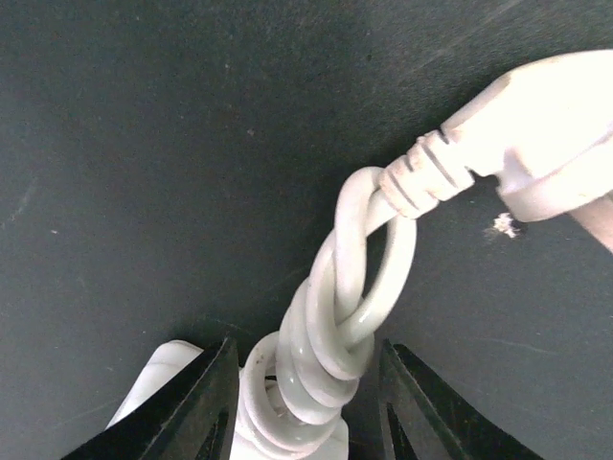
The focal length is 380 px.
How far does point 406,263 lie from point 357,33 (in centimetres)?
4.9

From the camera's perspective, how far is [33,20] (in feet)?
0.26

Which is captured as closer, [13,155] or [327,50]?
[327,50]

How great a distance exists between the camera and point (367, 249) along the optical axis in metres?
0.10

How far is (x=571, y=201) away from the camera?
6.1 centimetres

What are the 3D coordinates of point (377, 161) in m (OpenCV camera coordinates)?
(0.016, -0.017, 0.087)

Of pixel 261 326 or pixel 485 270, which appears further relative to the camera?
pixel 261 326

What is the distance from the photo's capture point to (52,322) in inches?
5.46

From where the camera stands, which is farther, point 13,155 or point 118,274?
point 118,274

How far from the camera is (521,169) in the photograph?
0.07 m

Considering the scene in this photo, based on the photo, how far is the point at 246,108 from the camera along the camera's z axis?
0.08m

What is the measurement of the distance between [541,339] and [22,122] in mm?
156

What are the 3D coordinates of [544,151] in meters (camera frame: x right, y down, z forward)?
(0.040, -0.014, 0.062)

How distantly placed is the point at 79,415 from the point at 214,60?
0.597ft

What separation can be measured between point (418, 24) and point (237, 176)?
0.05 metres

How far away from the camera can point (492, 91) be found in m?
0.07

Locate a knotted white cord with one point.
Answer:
(359,278)

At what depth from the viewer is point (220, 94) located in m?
0.08
